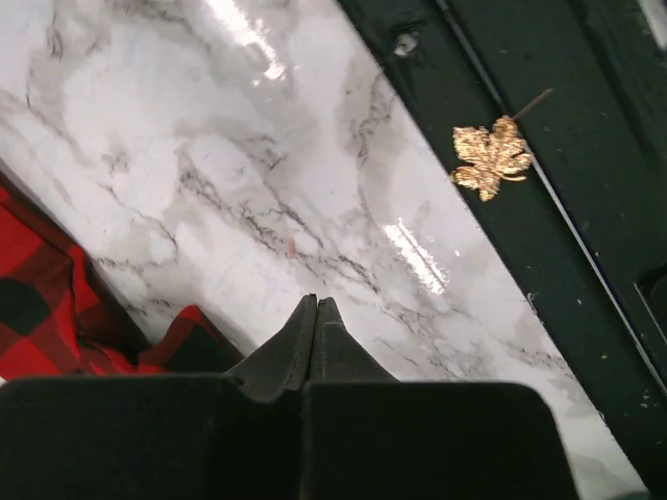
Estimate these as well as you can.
From this vantage point, how far off is the point at (24, 118)?
Answer: Maybe 21.9 cm.
Can you tell how far the point at (508, 133) is from the camera?
Answer: Approximately 19.6 cm.
I'd like the distance from the camera to the point at (633, 403).
Answer: It's about 24.8 cm away.
For this image, determine the depth of the point at (202, 113).
Answer: The depth is 20.7 cm.
I need to know if the point at (330, 119) is closer than 8.1 cm to the camera.
Answer: no
Estimate how far the point at (508, 133) lies from the point at (387, 215) in the physical scene.
Answer: Around 7.0 cm.
Can you tell how far the point at (387, 215) is from the camera?
Answer: Depth: 21.6 cm.
